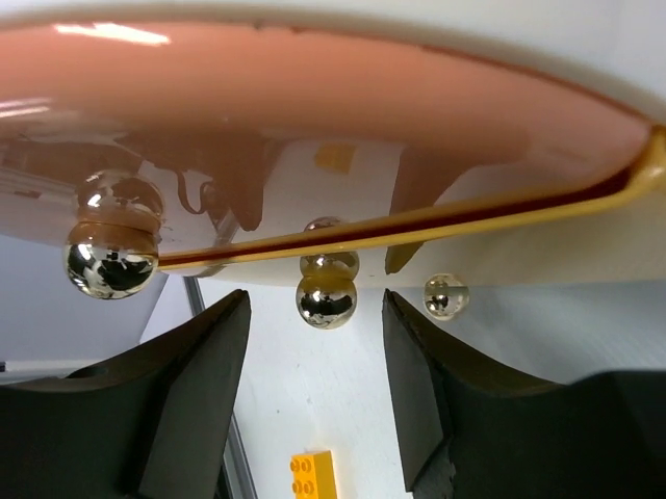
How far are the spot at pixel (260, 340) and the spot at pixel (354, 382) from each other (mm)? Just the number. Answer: 153
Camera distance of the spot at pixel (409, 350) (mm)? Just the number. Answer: 101
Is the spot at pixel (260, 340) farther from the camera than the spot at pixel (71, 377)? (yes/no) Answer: Yes
